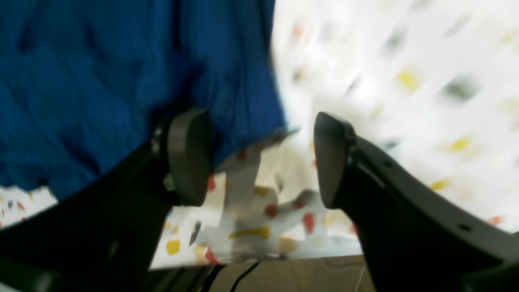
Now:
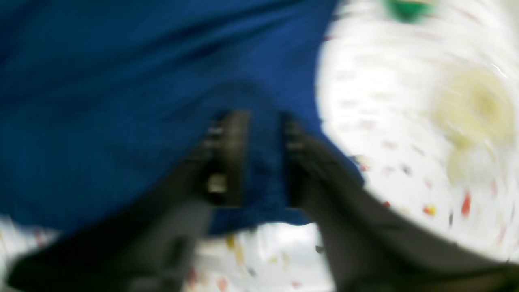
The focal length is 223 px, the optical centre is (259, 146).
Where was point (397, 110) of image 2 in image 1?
out of view
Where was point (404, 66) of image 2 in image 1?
out of view
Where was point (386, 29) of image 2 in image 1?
out of view
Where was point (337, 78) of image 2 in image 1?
out of view
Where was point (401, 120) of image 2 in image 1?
out of view
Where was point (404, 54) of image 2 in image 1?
out of view
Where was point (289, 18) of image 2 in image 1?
out of view
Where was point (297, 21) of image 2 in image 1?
out of view
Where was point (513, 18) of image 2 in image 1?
out of view
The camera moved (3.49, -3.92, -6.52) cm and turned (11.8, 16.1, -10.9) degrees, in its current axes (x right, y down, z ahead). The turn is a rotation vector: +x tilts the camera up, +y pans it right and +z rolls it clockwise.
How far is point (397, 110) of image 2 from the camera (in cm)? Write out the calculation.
Match in image 1: out of view, so can't triangulate
Depth by eye ≈ 19.7 cm
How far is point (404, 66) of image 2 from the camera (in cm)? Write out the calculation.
Match in image 1: out of view, so can't triangulate
Depth by eye ≈ 19.7 cm
